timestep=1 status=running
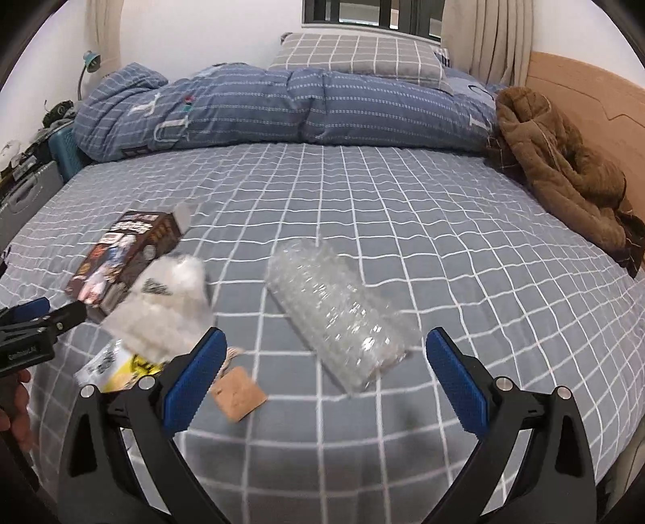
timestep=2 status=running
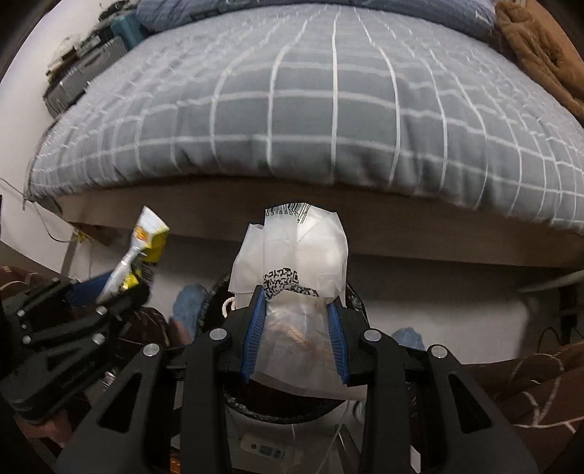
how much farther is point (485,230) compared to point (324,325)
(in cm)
Around 12.9 cm
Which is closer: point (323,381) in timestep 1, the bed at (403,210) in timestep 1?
Point (323,381) in timestep 1
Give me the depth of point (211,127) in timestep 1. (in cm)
Around 56.7 cm
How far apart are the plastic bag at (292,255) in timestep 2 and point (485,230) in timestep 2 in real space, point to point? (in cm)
Around 28.8 cm
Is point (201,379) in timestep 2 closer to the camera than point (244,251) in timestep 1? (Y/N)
Y
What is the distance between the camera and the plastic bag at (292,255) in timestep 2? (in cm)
Around 11.0 cm
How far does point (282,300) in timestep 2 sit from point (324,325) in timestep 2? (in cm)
Around 2.3 cm
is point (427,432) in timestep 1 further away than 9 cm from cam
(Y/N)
Y
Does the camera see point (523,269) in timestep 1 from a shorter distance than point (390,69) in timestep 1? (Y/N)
Y
